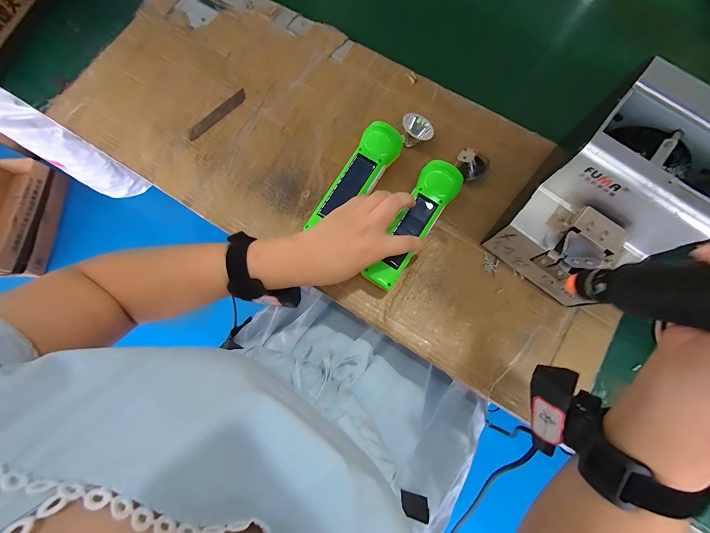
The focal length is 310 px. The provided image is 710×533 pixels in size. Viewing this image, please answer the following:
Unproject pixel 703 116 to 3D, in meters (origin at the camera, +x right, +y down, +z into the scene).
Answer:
(0.303, -0.131, 0.265)

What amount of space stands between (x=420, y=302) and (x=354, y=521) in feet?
0.775

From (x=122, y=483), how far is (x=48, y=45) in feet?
2.124

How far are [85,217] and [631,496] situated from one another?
1.511 meters

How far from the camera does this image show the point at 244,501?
16.1 centimetres

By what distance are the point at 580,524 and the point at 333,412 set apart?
203 mm

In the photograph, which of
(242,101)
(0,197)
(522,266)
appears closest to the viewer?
(522,266)

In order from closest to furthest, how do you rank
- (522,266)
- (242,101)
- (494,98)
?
(522,266) → (242,101) → (494,98)

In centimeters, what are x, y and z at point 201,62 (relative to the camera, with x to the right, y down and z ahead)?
(-22.5, -29.9, 44.6)

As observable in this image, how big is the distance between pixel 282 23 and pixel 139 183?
3.097ft

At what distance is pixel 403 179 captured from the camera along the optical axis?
401 mm

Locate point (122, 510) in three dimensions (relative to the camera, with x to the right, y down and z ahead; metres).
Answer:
(-0.100, 0.105, 0.132)

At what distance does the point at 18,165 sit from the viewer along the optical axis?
1.059 m

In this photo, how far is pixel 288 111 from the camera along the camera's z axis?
0.433 metres

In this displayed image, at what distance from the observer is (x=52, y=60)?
0.464m

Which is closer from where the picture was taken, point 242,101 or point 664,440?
point 664,440

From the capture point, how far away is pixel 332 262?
295mm

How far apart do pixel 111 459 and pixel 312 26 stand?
55.8 cm

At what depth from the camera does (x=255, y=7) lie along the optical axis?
472 mm

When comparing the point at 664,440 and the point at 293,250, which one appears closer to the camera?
the point at 664,440

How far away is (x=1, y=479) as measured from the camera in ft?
0.407

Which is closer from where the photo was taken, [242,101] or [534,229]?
[534,229]

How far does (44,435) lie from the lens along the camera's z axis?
142 mm
